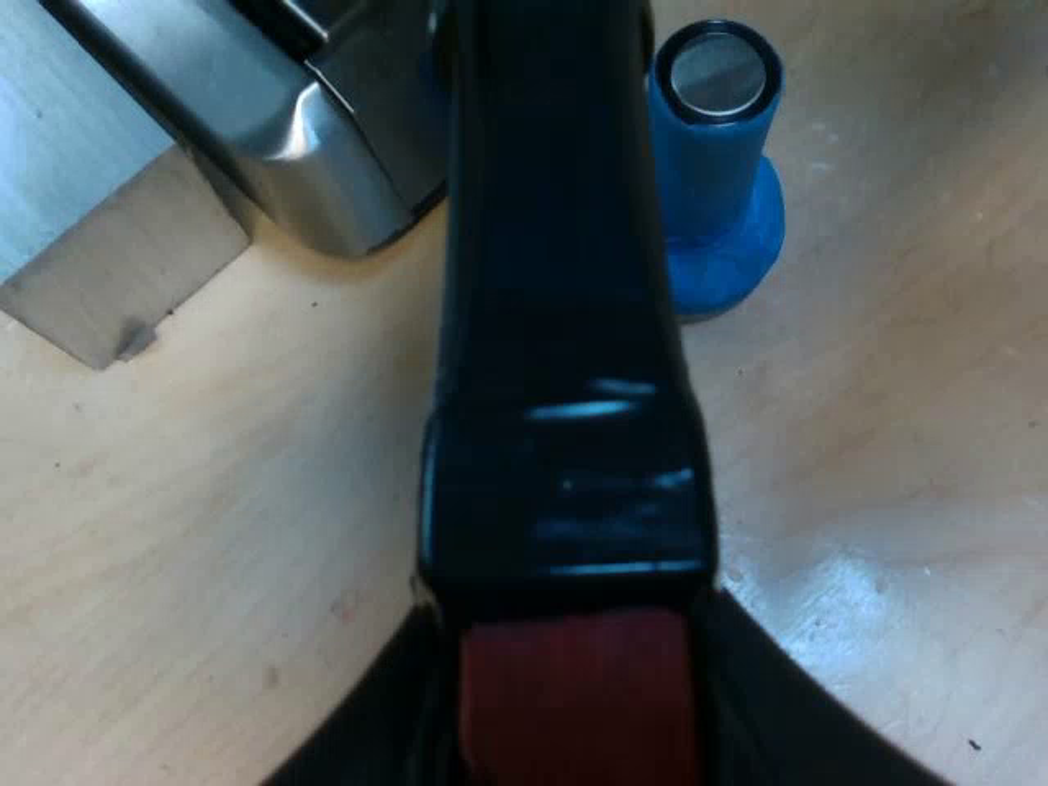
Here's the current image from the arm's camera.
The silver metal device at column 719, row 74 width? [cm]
About 1.7 centimetres.

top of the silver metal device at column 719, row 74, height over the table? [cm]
About 6.9 centimetres.

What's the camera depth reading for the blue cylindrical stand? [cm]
About 22.2 centimetres.

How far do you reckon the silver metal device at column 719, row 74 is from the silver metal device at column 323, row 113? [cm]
About 8.3 centimetres.

